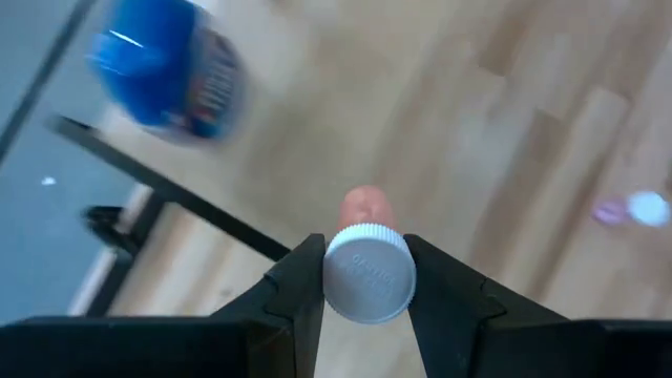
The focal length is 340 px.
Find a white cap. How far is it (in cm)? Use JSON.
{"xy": [368, 275], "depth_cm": 9.2}
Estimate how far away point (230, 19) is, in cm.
30.0
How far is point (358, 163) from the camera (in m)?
0.35
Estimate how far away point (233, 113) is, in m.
0.21
